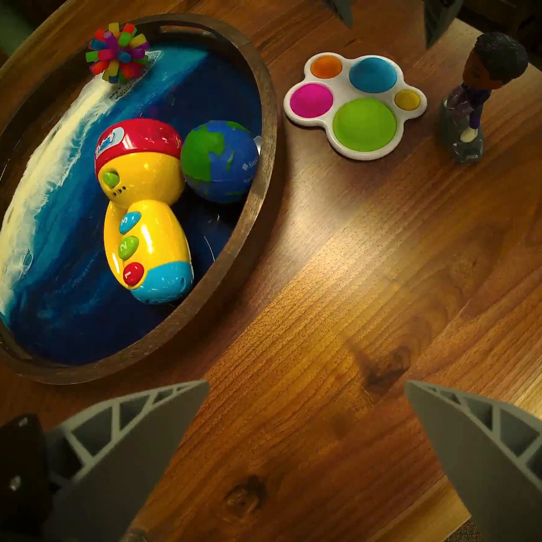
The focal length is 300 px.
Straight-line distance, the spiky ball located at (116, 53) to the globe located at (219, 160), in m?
Roughly 0.232 metres
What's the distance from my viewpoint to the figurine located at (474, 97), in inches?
Roughly 8.4 inches
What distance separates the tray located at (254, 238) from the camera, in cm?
Roughly 24.1 centimetres
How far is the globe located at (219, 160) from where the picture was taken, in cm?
Roughly 20.9 centimetres
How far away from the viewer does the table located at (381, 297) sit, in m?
Roughly 0.255 metres
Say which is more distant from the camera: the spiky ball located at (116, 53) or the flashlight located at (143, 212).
The spiky ball
